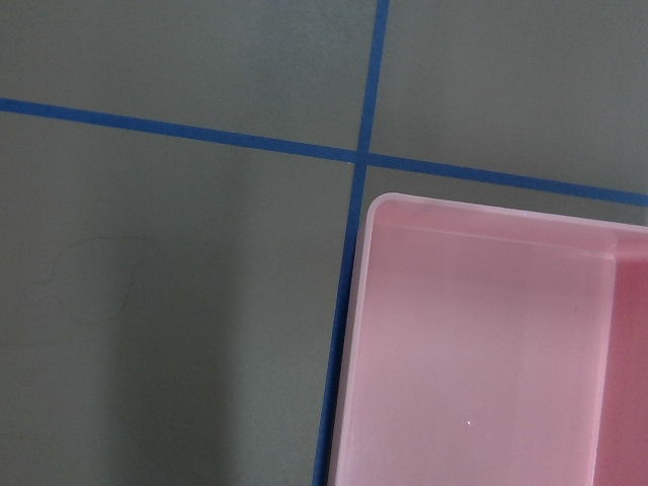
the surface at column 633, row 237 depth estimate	12.4 in
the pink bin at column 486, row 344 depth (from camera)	15.4 in
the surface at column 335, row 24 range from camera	15.3 in
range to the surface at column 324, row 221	15.2 in
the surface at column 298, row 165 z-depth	15.2 in
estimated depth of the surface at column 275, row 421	15.0 in
